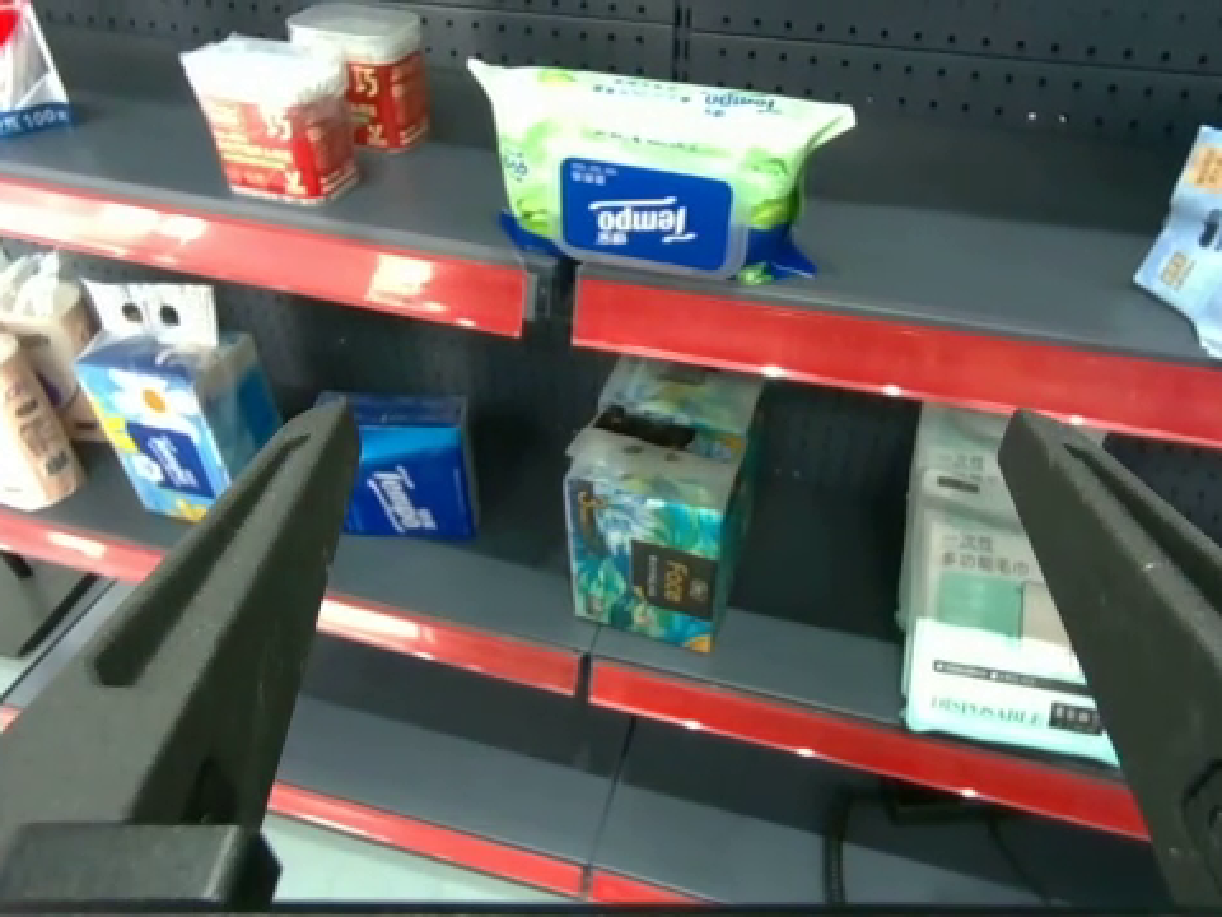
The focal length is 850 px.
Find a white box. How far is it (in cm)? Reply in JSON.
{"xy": [994, 612], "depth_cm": 71.0}
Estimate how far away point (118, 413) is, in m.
0.798
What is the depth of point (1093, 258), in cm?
51.0
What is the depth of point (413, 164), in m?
0.587
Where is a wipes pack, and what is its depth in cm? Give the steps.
Position in the image: (663, 166)
Edge pixels: (640, 269), (663, 81)
Apparent size = √((663 − 640)² + (269 − 81)²) = 189 px
True size ≈ 9.8 cm
Depth = focal length × true size ÷ apparent size = 850 × 9.8 ÷ 189 = 44.1 cm
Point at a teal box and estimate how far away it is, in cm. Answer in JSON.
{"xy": [663, 497], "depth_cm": 64.8}
